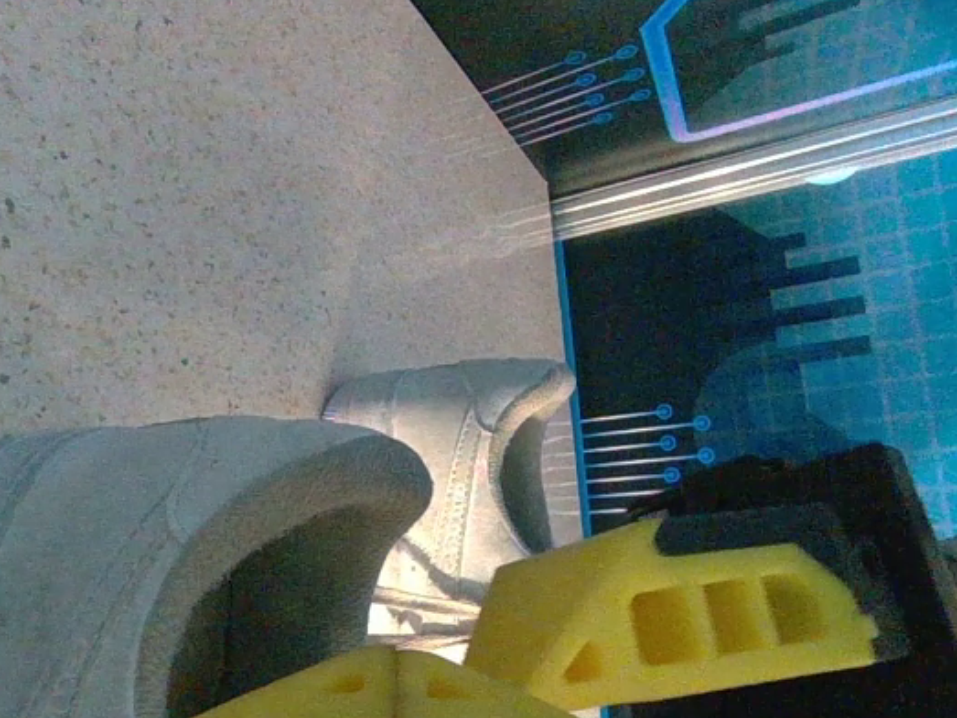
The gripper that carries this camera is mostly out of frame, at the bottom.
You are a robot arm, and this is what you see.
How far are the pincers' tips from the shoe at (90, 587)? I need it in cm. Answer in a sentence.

The separation between the fingertips and the shoe at (90, 587) measures 6.4 cm.

